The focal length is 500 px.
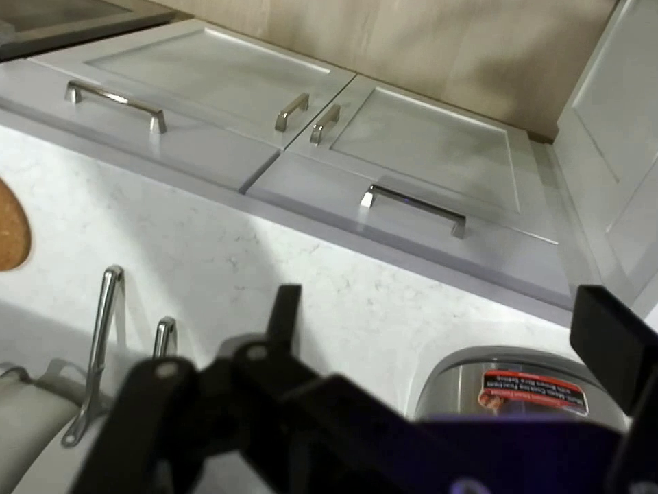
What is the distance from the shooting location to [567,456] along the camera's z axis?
85 millimetres

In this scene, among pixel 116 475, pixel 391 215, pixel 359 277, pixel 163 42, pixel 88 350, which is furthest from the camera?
pixel 163 42

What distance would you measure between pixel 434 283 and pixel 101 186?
400 millimetres

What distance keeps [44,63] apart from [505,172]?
2.684ft

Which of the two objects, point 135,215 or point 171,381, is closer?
point 171,381

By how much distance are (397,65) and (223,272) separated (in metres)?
0.899

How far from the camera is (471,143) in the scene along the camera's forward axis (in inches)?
42.13

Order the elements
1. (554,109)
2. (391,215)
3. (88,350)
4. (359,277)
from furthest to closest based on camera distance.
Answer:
1. (554,109)
2. (88,350)
3. (391,215)
4. (359,277)

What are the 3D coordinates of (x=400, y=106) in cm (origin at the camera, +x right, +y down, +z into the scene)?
(16.7, -32.8, 116.6)

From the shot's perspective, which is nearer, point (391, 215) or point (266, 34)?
point (391, 215)

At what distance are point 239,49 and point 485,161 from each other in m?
0.635

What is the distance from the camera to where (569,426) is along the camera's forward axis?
0.308ft

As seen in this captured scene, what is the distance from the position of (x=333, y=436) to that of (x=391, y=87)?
1281 mm

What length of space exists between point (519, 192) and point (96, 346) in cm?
72.0

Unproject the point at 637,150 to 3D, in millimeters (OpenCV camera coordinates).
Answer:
(454, -142, 730)

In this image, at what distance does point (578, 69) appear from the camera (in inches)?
46.59

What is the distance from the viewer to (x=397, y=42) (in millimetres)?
1272

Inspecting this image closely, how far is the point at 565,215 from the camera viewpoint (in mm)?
857

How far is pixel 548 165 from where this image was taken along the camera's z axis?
1.090m

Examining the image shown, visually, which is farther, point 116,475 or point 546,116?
point 546,116

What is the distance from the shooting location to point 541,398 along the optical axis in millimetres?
476

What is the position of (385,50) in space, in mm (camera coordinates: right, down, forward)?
(145, -504, 1288)

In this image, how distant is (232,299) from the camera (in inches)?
24.94
